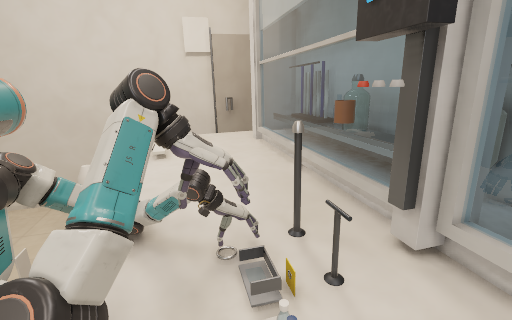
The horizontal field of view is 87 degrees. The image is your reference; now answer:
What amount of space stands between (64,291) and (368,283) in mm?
652

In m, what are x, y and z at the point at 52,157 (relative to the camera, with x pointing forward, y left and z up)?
(3.175, 2.379, 0.029)

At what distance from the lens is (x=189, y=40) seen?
320.6 centimetres

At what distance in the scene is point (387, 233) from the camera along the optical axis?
0.903 meters

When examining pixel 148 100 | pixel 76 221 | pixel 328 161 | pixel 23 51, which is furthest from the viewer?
pixel 23 51

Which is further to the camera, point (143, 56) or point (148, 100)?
point (143, 56)

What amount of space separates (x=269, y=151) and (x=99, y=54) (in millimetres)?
2374

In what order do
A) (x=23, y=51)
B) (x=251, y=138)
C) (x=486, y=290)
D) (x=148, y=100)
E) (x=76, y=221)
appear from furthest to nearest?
1. (x=23, y=51)
2. (x=251, y=138)
3. (x=486, y=290)
4. (x=148, y=100)
5. (x=76, y=221)

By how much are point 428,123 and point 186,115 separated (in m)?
3.095

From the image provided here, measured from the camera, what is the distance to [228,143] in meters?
2.401

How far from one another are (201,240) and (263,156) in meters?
1.099

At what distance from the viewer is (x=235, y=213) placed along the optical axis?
78.9 cm

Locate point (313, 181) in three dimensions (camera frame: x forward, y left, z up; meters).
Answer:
(1.405, -0.297, -0.111)

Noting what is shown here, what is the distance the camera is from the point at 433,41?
2.086 feet

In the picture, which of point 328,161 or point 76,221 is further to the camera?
point 328,161

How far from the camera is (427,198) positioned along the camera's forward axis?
728 mm

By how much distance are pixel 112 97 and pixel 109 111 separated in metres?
3.210

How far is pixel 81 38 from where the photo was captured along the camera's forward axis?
9.720 feet

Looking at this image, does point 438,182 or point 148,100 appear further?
point 438,182

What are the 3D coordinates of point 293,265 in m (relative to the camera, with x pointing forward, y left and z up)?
(0.757, -0.104, -0.294)

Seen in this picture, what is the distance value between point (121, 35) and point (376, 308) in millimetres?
3484

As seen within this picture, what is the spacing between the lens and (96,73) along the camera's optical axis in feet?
10.105

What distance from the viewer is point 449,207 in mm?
705
